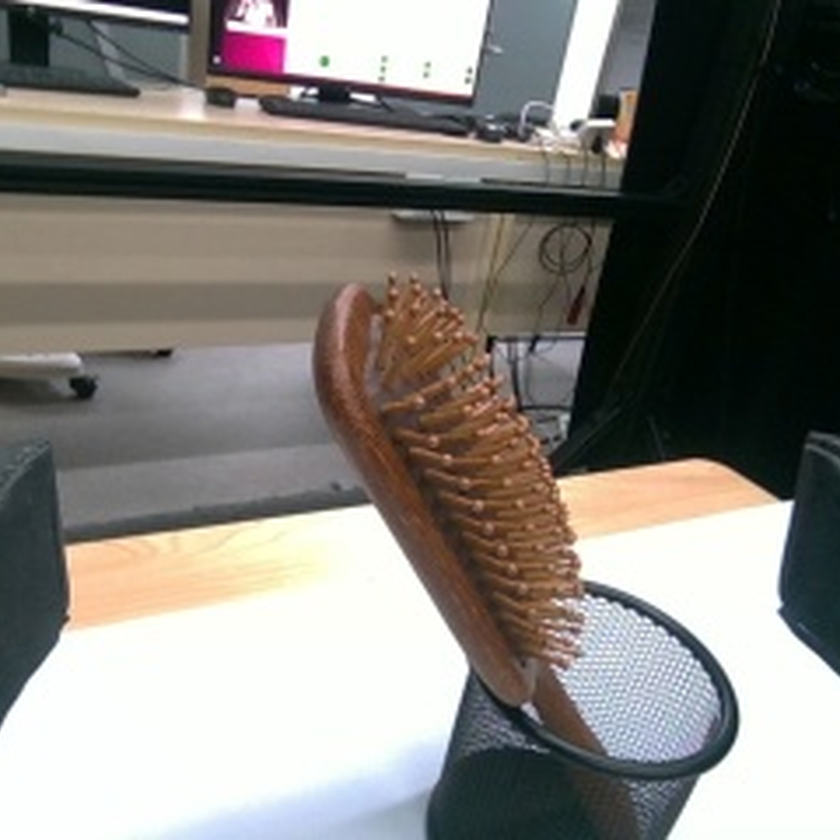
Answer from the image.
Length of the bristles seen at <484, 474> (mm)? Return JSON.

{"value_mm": 108}

